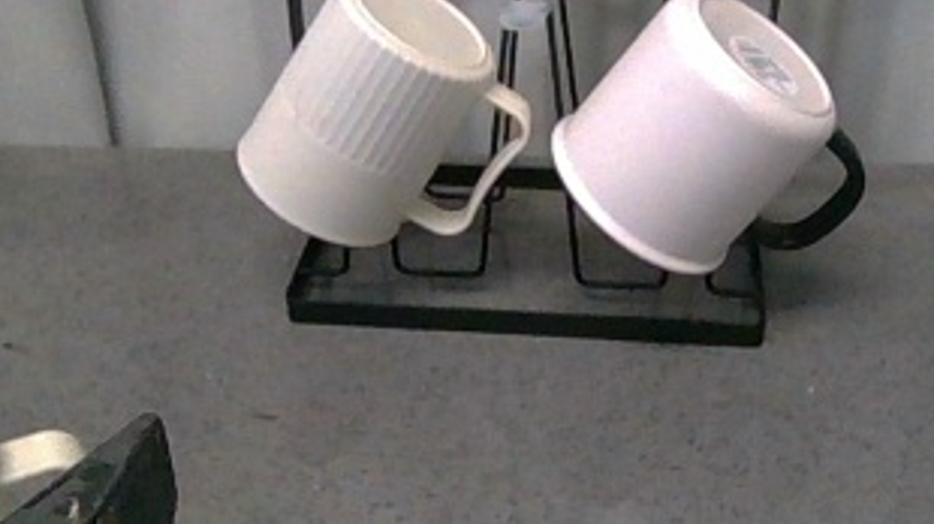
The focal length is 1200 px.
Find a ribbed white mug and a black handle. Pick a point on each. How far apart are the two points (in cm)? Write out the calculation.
Ribbed white mug: pixel (393, 70), depth ≈ 48.3 cm
Black handle: pixel (772, 236), depth ≈ 53.9 cm
Offset across the image ≈ 17.7 cm
Depth offset = 53.9 - 48.3 = 5.6 cm
Distance = √(offset across the image² + depth offset²) = √(17.7² + 5.6²) = 18.6 cm
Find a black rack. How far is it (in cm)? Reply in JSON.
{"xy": [531, 269], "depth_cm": 60.1}
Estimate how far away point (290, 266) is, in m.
0.613
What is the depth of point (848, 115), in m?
0.731
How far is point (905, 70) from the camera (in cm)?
70.0
